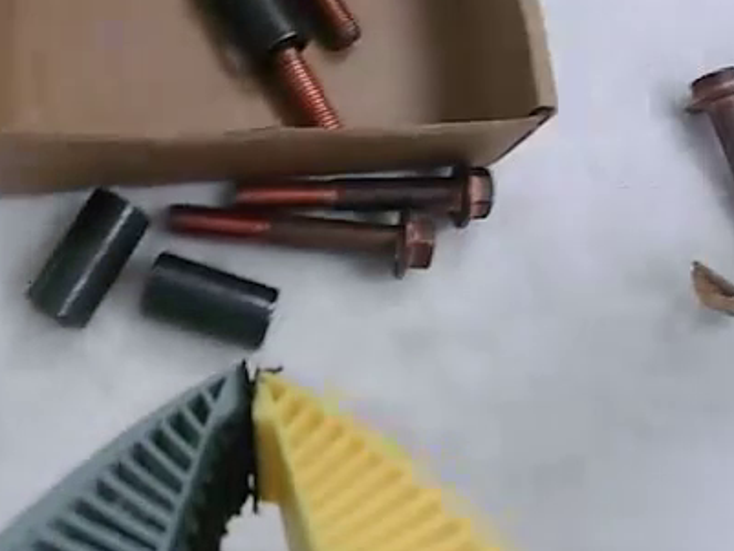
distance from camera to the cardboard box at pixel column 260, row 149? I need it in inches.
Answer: Estimated at 8.8 in.
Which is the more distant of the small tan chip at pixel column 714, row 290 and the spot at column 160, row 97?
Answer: The small tan chip at pixel column 714, row 290, it's more distant.
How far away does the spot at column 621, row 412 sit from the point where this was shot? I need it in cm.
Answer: I'd estimate 27.5 cm.
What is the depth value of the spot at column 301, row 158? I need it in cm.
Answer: That's 23.6 cm.
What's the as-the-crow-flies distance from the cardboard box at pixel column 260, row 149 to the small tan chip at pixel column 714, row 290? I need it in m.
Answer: 0.164 m or so.
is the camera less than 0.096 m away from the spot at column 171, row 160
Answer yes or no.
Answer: no
